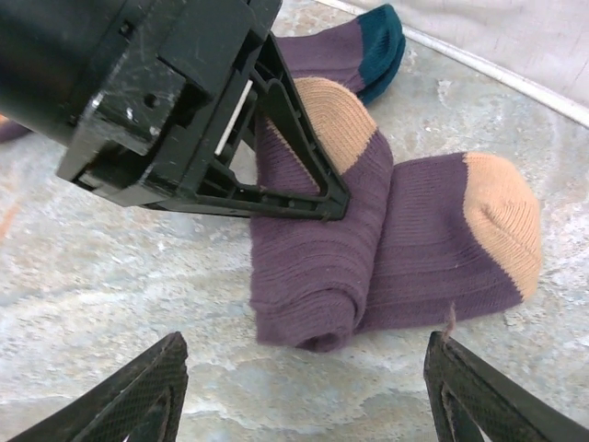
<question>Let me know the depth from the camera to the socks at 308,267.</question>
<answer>13.8 cm</answer>
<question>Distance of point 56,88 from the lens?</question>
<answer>8.9 cm</answer>
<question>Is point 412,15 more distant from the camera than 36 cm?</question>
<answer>no</answer>
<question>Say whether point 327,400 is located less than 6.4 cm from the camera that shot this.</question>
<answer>no</answer>
